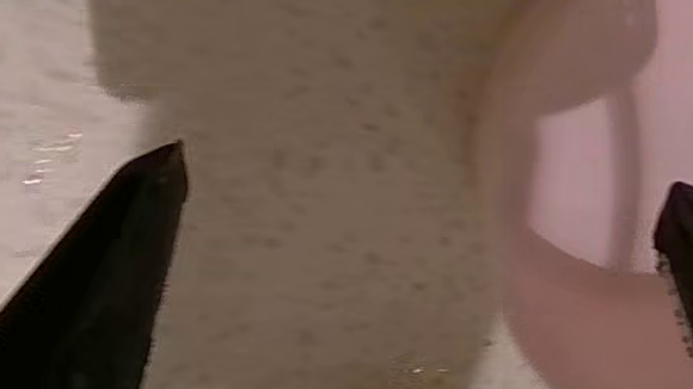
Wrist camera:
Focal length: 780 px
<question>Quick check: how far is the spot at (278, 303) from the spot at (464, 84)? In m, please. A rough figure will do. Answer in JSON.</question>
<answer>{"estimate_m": 0.07}</answer>
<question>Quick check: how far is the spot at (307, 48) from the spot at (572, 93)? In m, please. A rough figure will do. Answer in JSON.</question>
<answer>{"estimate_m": 0.07}</answer>
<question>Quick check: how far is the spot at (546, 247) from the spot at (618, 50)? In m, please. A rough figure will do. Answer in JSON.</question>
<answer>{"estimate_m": 0.05}</answer>
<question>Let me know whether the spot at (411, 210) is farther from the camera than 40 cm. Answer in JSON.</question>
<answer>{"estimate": false}</answer>
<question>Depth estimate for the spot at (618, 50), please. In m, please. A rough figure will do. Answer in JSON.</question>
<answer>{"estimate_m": 0.19}</answer>
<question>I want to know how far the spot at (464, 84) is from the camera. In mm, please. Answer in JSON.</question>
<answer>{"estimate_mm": 194}</answer>
